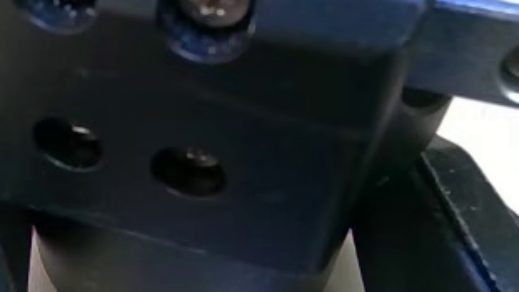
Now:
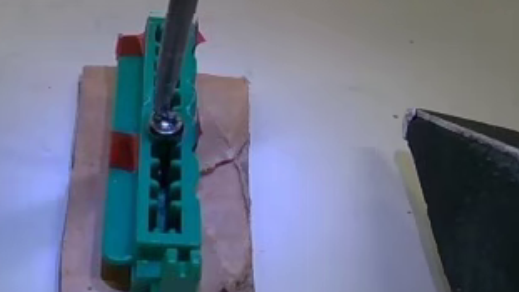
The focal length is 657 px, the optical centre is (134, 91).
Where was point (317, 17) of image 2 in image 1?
out of view
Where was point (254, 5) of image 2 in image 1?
out of view
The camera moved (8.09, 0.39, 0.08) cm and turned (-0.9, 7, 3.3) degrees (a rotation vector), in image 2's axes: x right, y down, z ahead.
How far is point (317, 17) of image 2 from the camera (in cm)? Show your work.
Match in image 1: out of view, so can't triangulate
Estimated depth ≈ 12.9 cm
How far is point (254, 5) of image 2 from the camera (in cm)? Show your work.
Match in image 1: out of view, so can't triangulate
Estimated depth ≈ 13.1 cm
